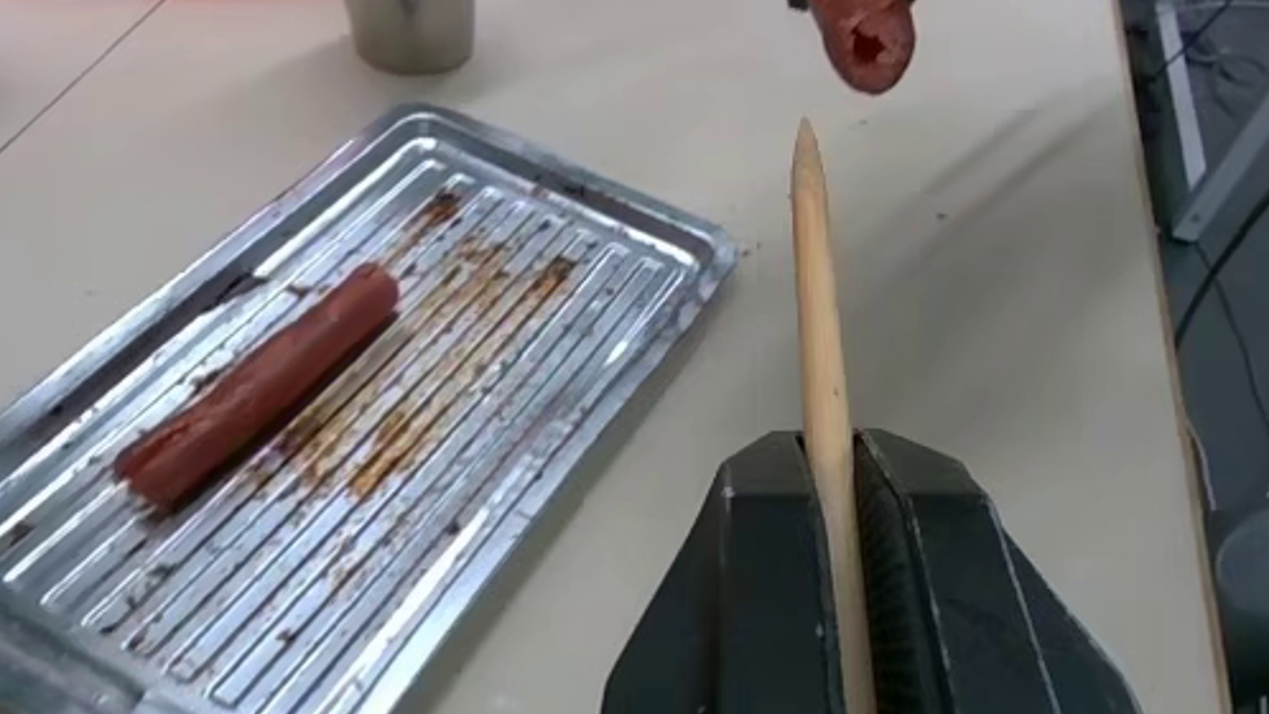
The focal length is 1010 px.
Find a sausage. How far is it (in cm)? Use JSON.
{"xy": [222, 422], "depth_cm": 26.0}
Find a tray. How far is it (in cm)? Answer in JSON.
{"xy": [215, 651], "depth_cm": 23.4}
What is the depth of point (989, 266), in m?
0.363
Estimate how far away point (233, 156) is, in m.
0.354
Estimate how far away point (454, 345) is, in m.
0.305
